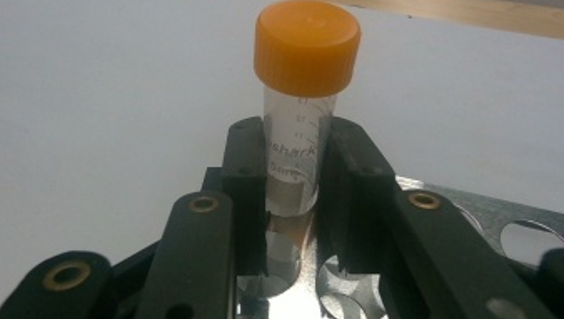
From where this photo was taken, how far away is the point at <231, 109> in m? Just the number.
0.238
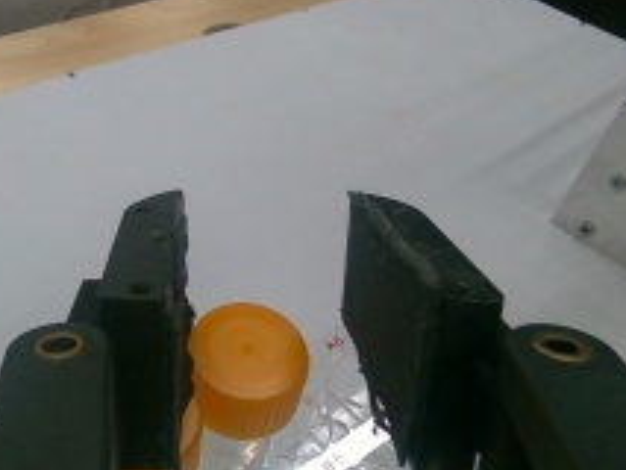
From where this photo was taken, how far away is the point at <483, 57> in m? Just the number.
0.486
